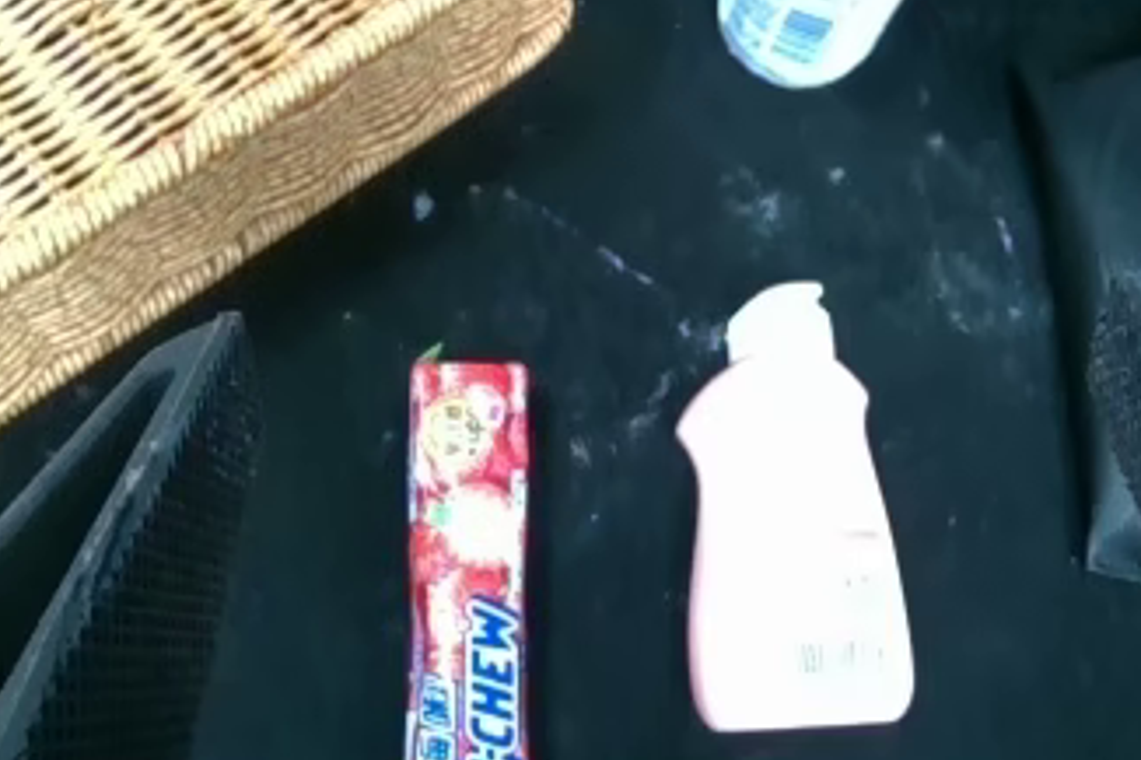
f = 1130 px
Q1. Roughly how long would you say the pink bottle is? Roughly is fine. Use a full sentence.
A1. The estimate for the length of the pink bottle is 113 millimetres.

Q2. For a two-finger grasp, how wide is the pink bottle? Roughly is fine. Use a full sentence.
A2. The true width of the pink bottle is 46 millimetres.

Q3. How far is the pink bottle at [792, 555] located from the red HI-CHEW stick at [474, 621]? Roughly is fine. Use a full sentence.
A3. From the pink bottle to the red HI-CHEW stick it is 79 millimetres.

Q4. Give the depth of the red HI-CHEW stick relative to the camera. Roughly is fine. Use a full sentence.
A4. The image puts the red HI-CHEW stick at a depth of 271 millimetres.

